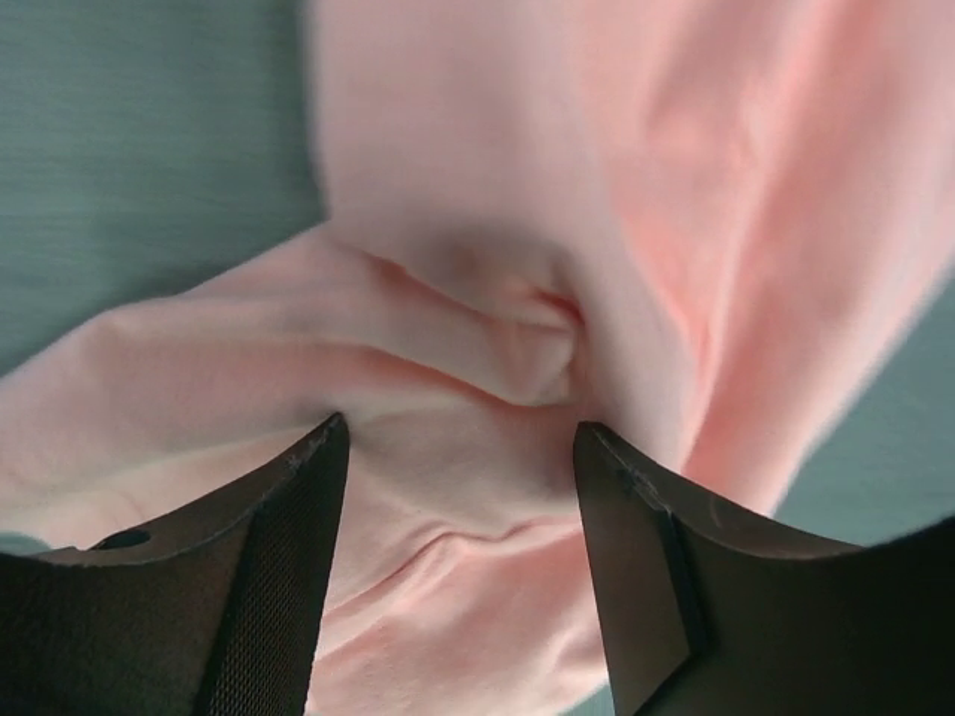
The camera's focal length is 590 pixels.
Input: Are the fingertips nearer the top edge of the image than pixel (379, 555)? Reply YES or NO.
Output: YES.
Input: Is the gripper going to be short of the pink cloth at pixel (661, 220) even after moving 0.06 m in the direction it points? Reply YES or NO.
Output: NO
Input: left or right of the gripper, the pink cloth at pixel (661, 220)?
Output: Easy: right.
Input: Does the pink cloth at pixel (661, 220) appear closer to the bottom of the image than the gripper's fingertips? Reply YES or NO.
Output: NO.
